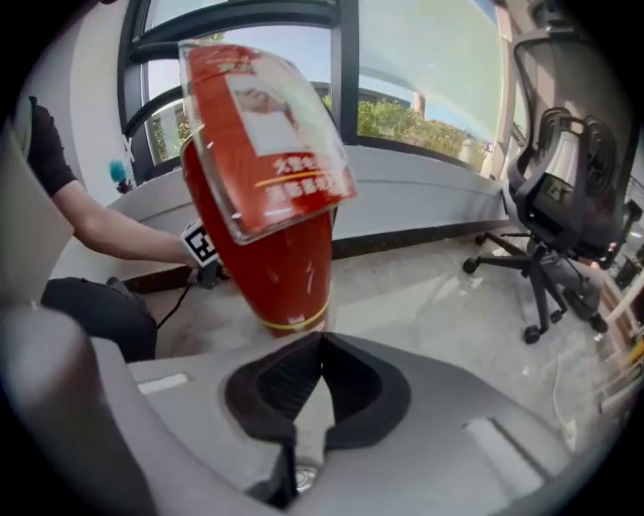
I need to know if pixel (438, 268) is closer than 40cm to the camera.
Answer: No.
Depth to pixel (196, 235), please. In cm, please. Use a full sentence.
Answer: The distance from the camera to pixel (196, 235) is 20cm.
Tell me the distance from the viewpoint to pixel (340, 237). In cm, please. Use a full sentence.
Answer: The camera is separated from pixel (340, 237) by 53cm.
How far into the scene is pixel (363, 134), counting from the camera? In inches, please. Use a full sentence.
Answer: Pixel (363, 134) sits 24in from the camera.
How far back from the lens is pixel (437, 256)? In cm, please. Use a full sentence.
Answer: The distance from the camera to pixel (437, 256) is 61cm.
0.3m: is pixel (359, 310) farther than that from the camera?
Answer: Yes.
